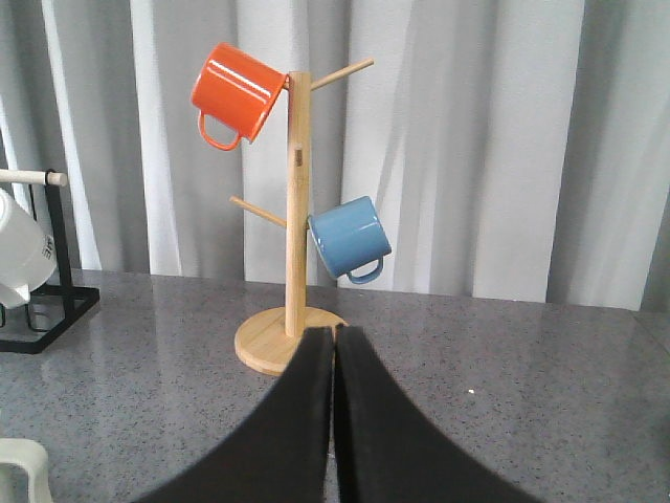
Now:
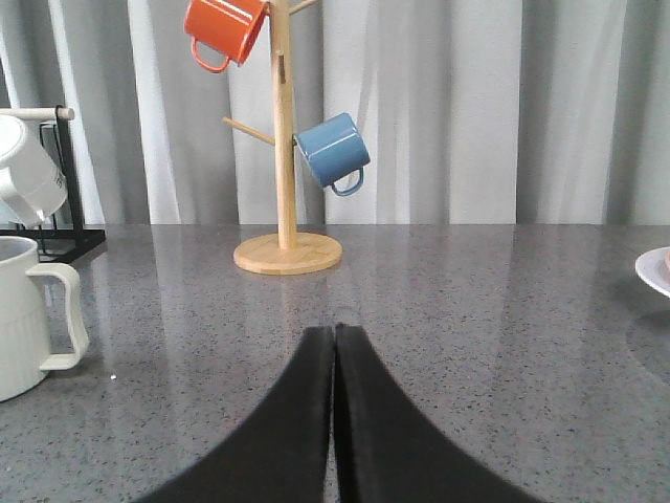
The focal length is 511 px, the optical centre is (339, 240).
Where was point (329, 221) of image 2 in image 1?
[341, 284]
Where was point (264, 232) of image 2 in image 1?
[271, 299]
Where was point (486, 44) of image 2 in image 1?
[529, 112]
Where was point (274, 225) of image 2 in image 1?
[282, 286]
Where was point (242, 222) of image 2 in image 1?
[248, 279]
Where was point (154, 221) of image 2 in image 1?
[154, 271]
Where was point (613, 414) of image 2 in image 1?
out of view
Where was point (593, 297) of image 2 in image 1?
[635, 444]
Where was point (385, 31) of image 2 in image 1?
[417, 91]
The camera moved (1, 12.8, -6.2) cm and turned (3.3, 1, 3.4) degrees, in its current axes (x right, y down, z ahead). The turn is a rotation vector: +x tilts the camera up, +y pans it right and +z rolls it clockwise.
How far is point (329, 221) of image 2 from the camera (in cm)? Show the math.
Match in image 1: (341, 284)
Lens distortion: small
Without the rotation = (341, 284) rotated by (-3.3, -1, -3.4) degrees = (336, 314)
Parallax in y = 314 − 221 = 93 px
Pixels from centre = 314 − 240 = 74 px
Depth = (focal length × move down − pixels from centre × move ahead) / parallax = (511 × 12.8 − 74 × (-6.2)) / 93 = (6540.8 − (-458.8)) / 93 = 6999.6 / 93 = 75.3 cm
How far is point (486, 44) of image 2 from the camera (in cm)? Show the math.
Match in image 1: (529, 112)
Lens distortion: small
Without the rotation = (529, 112) rotated by (-3.3, -1, -3.4) degrees = (510, 133)
Parallax in y = 133 − 44 = 89 px
Pixels from centre = 133 − 240 = -107 px
Depth = (focal length × move down − pixels from centre × move ahead) / parallax = (511 × 12.8 − (-107) × (-6.2)) / 89 = (6540.8 − 663.4) / 89 = 5877.4 / 89 = 66.0 cm
